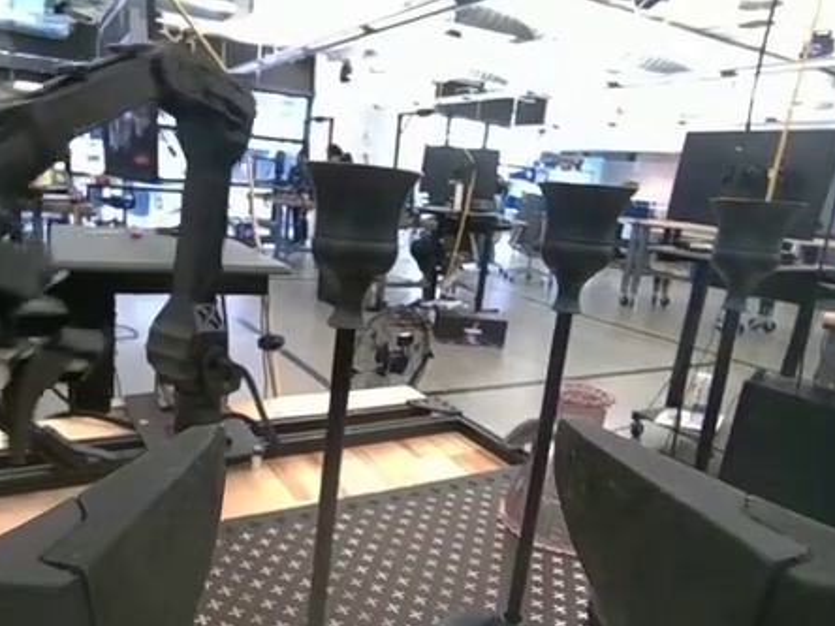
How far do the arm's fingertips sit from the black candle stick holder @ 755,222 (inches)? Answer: From the fingertips, the distance to the black candle stick holder @ 755,222 comes to 8.6 in.
